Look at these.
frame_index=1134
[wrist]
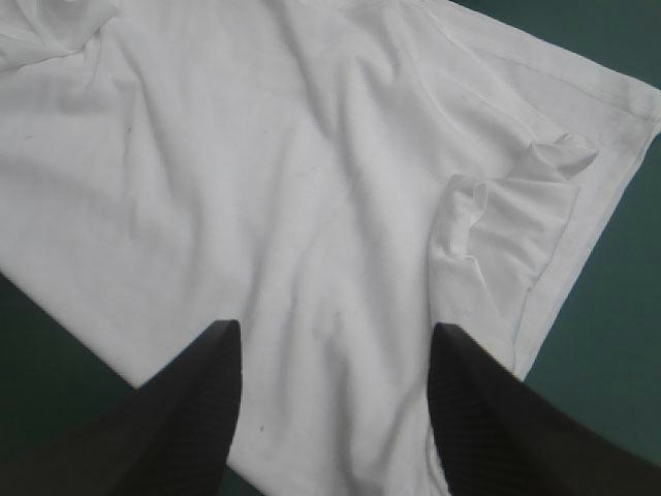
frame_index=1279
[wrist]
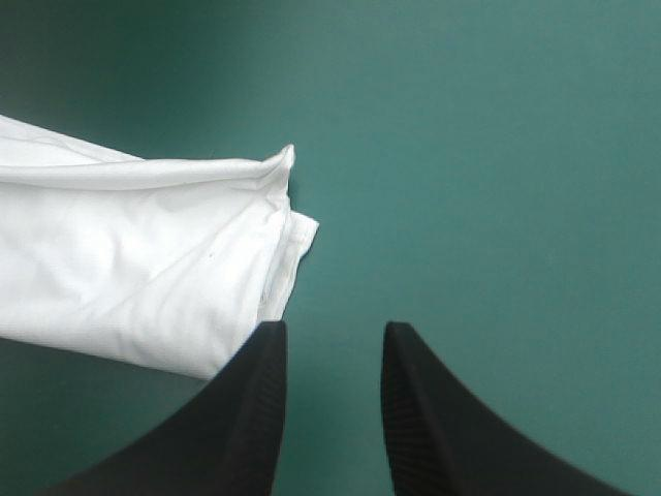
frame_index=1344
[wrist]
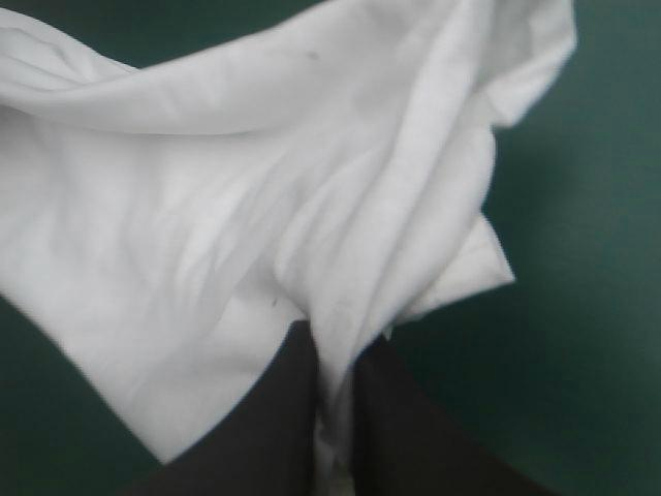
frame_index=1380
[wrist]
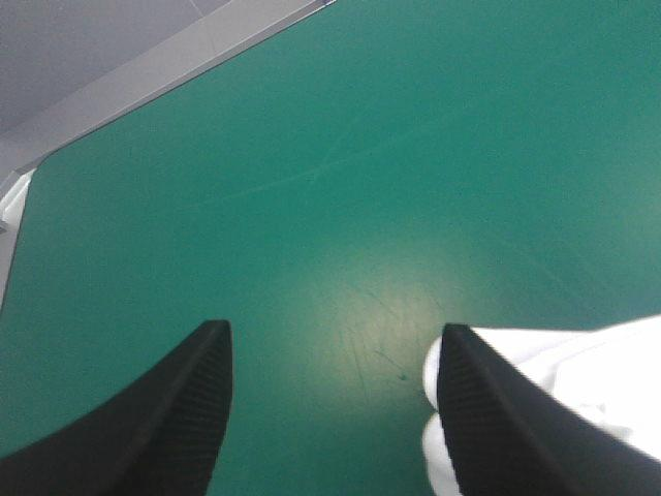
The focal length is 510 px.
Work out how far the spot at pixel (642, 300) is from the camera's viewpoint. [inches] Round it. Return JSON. {"value_in": 10}
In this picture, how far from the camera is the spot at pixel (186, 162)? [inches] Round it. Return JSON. {"value_in": 17}
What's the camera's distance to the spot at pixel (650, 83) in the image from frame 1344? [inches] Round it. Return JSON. {"value_in": 7}
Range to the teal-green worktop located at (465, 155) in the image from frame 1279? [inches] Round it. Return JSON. {"value_in": 16}
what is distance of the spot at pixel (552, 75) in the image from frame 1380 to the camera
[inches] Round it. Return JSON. {"value_in": 13}
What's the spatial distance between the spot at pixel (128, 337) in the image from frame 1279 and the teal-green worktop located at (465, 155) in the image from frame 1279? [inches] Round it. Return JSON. {"value_in": 11}
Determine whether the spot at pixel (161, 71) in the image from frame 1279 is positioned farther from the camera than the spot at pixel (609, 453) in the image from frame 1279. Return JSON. {"value": true}
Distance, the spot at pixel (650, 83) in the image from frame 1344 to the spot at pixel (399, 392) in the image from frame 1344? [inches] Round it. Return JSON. {"value_in": 6}
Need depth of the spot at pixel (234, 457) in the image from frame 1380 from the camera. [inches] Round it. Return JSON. {"value_in": 11}
